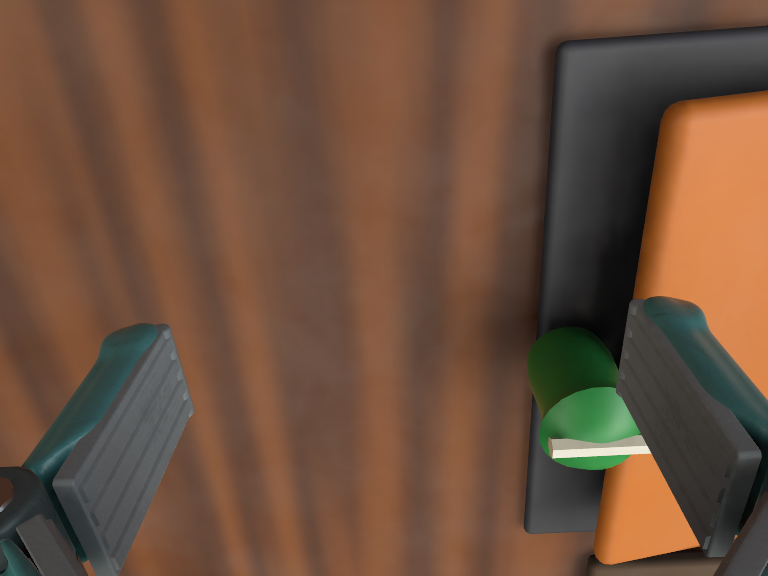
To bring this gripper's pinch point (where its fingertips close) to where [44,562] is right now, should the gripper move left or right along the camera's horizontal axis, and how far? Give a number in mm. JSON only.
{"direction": "left", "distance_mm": 48}

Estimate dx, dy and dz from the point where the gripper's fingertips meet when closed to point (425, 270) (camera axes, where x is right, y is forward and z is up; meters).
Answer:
(0.010, 0.068, 0.021)

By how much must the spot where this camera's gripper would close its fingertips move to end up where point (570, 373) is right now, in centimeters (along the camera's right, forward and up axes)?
(5.2, 4.6, -1.1)

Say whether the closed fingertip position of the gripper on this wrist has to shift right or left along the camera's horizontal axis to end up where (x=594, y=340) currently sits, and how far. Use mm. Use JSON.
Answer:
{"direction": "right", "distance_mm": 63}

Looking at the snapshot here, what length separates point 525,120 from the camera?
7.01 inches

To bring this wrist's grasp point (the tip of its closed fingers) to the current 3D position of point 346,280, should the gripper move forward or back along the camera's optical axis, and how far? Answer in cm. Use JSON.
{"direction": "forward", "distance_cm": 7.0}

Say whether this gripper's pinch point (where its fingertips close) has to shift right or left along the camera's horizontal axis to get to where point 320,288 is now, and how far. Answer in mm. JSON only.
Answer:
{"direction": "left", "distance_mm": 25}

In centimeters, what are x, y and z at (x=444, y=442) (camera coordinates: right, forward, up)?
(2.4, 24.3, -6.1)

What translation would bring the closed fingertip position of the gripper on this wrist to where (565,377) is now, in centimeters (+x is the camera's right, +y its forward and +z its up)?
(5.0, 4.6, -1.2)

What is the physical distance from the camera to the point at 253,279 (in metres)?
0.206

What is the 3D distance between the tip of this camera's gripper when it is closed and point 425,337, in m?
0.083

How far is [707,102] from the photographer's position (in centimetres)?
14.8

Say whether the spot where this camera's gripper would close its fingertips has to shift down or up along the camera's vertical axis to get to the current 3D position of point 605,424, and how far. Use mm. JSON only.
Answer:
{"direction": "down", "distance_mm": 23}

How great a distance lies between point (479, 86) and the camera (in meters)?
0.173

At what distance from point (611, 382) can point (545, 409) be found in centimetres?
2.0

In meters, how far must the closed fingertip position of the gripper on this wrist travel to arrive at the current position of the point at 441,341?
0.085

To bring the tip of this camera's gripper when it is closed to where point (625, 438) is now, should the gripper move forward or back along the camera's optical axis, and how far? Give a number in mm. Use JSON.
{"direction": "forward", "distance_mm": 35}

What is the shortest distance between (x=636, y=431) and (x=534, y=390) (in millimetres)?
33

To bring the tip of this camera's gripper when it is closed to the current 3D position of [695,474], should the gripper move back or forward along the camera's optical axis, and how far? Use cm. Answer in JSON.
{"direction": "back", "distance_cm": 3.3}

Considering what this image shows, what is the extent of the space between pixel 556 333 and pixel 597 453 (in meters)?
0.042
